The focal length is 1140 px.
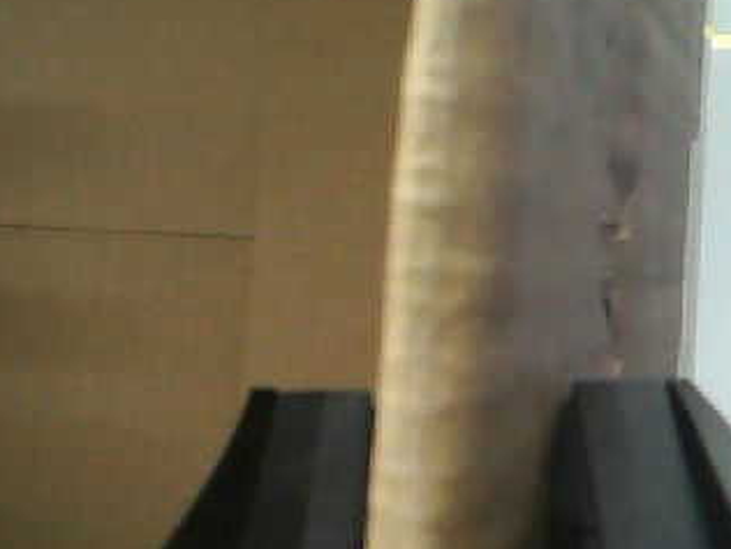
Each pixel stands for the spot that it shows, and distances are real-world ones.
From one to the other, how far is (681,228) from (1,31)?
27.7 cm

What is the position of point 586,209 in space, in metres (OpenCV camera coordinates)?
(0.023, -0.007, 0.119)

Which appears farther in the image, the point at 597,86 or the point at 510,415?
the point at 597,86

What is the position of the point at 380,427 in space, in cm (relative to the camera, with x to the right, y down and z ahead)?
(0.1, 1.2, 8.9)

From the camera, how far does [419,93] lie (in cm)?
8.7

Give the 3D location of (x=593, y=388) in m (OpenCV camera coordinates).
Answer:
(0.021, 0.011, 0.108)

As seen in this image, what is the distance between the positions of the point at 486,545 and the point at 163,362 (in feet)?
0.980

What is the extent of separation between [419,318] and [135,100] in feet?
1.028

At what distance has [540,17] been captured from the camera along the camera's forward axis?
9.5cm

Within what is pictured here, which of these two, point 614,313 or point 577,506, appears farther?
point 614,313

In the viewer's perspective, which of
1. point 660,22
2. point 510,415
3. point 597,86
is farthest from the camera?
point 660,22

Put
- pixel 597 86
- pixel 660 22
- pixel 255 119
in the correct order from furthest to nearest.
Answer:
pixel 255 119, pixel 660 22, pixel 597 86

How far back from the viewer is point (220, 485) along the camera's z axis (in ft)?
0.336

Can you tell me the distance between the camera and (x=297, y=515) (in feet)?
0.313

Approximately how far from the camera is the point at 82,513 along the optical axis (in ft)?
1.282

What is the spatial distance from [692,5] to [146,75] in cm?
23.1

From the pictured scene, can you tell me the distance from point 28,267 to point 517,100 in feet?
1.082

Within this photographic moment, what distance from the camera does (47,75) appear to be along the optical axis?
391 mm

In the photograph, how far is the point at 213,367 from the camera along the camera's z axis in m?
0.372

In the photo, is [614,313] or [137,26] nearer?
[614,313]

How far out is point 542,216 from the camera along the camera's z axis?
101 millimetres

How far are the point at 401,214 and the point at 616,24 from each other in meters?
0.054

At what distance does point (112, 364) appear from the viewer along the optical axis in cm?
38.8
